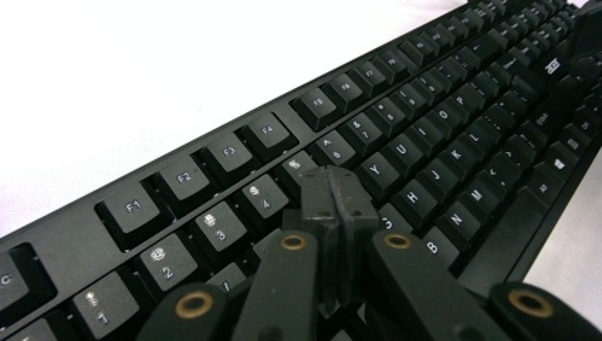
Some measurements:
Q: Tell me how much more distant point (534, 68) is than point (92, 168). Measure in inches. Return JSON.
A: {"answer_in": 3}
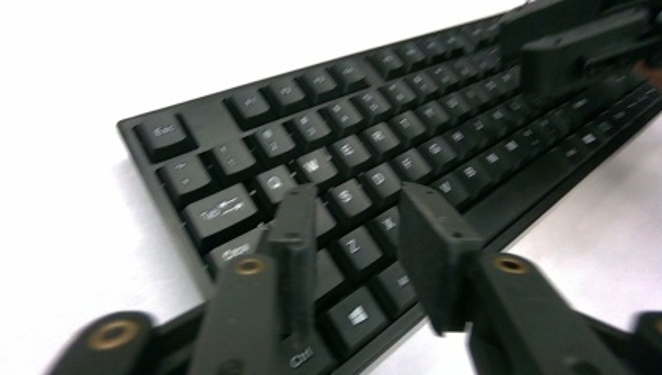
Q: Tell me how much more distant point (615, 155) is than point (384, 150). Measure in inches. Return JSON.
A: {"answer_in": 3}
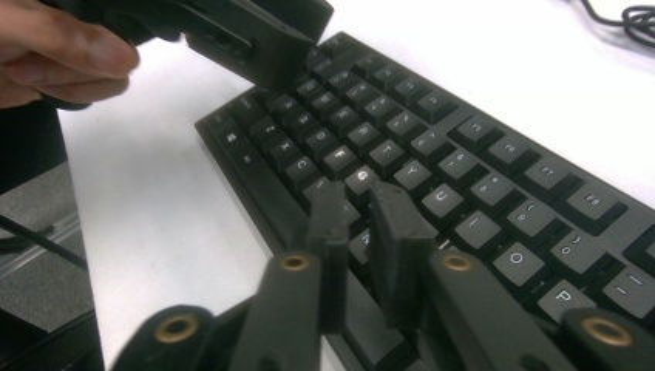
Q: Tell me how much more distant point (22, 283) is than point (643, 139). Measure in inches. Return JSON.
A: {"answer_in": 33}
